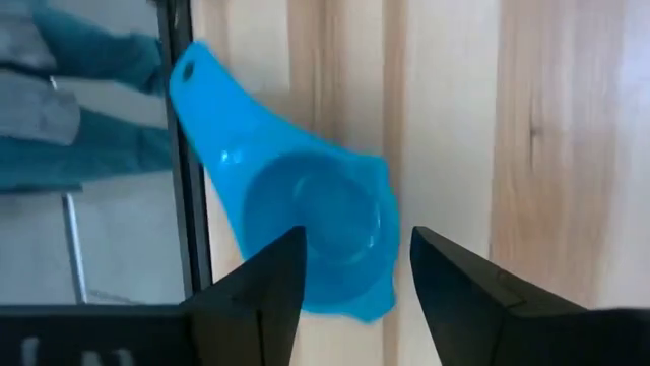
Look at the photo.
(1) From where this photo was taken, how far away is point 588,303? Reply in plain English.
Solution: The depth is 12.5 centimetres.
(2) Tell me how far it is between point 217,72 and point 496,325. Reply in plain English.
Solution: I'd say 13.3 centimetres.
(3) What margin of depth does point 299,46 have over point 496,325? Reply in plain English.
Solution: Around 9.1 centimetres deeper.
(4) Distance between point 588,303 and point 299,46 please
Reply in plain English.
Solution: Roughly 16.0 centimetres in a straight line.
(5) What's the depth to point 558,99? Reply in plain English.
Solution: Looks like 11.9 centimetres.
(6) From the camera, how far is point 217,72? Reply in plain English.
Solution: The camera is 14.0 centimetres from point 217,72.
